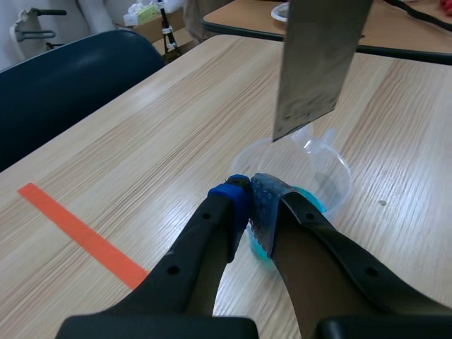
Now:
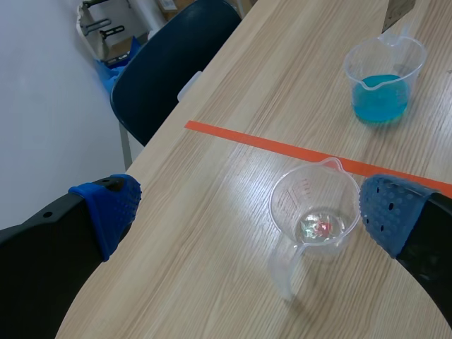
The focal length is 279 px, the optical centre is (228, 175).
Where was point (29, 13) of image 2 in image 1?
out of view
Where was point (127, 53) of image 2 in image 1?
hidden
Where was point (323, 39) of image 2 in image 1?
[242, 114]
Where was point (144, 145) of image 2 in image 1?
out of view
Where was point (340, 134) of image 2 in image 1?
hidden
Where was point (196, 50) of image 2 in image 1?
[96, 88]
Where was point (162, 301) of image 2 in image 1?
out of view
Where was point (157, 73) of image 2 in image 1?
[27, 104]
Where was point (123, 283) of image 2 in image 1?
out of view
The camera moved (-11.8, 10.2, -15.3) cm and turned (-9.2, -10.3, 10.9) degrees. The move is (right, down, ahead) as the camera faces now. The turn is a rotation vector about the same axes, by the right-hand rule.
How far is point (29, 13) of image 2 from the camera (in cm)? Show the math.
Match in image 1: out of view, so can't triangulate
Estimated depth ≈ 143.4 cm
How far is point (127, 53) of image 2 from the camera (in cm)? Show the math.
Match in image 1: hidden, so can't triangulate
Estimated depth ≈ 209.5 cm
